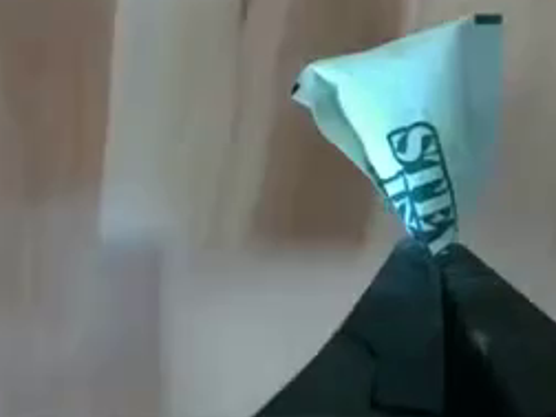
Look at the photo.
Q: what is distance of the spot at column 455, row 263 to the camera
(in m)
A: Estimated at 0.098 meters.
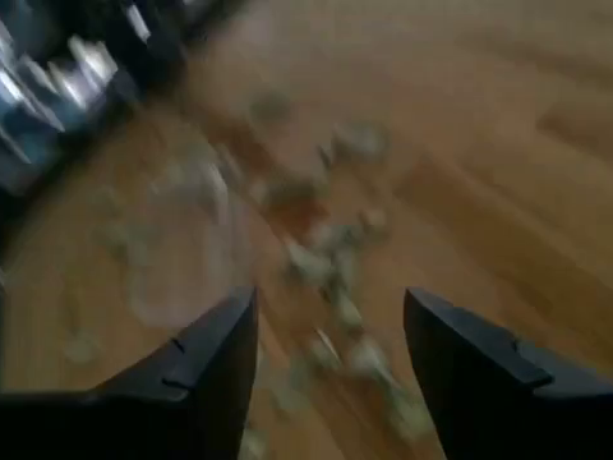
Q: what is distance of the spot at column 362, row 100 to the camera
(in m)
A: Estimated at 0.373 meters.
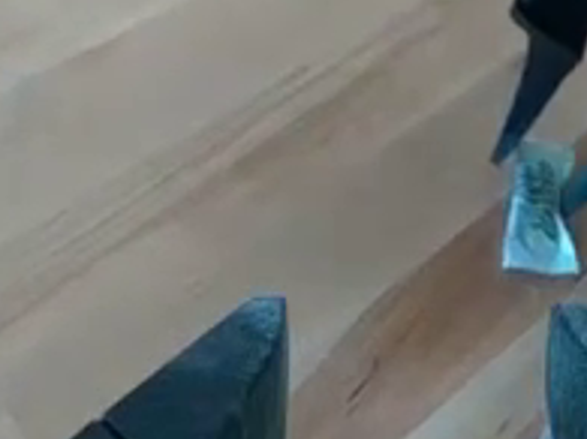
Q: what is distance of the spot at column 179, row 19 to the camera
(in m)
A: Estimated at 0.374 meters.
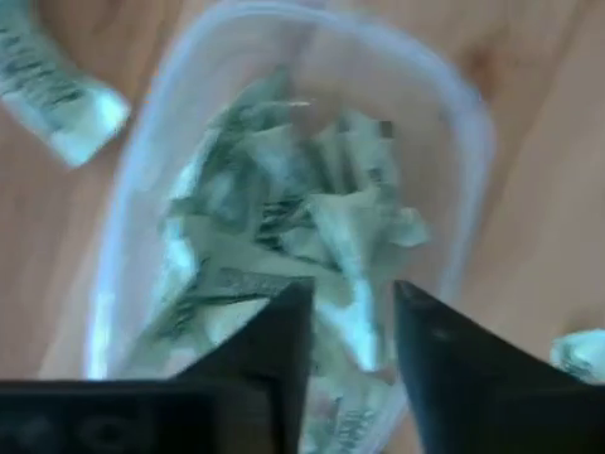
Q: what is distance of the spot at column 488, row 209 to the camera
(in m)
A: Estimated at 0.170 meters.
